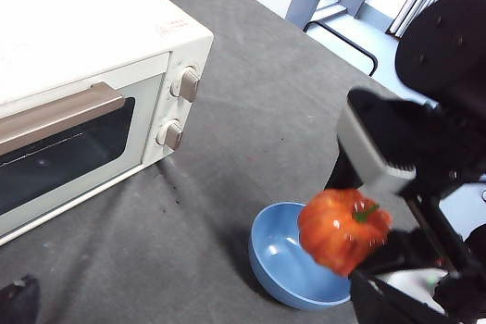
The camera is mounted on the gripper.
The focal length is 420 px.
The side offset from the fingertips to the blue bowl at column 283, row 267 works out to eleven centimetres right.
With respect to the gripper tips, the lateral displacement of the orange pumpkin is ten centimetres right.
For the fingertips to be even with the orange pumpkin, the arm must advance sixteen centimetres.
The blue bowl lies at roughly fifty-two centimetres from the camera.
